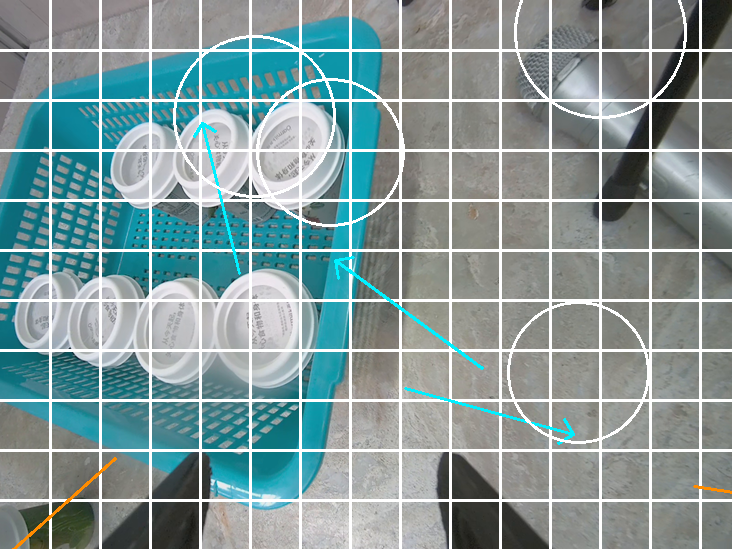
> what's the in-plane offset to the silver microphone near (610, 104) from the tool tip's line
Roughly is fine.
Move 7 in to the right and 4 in up to align with the silver microphone near (610, 104).
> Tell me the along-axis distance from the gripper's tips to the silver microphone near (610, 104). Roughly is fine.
Something like 6 in.
